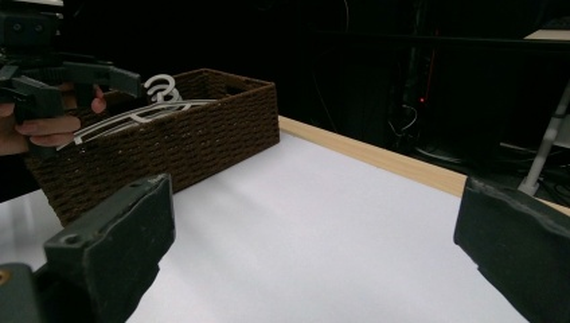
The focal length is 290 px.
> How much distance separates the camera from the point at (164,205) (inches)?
3.2 in
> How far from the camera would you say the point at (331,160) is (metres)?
0.509 m
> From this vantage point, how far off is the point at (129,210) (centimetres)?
6.8 cm
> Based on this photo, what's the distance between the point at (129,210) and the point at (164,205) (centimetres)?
1.4 cm
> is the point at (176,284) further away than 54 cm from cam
no
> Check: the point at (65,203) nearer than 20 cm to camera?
no
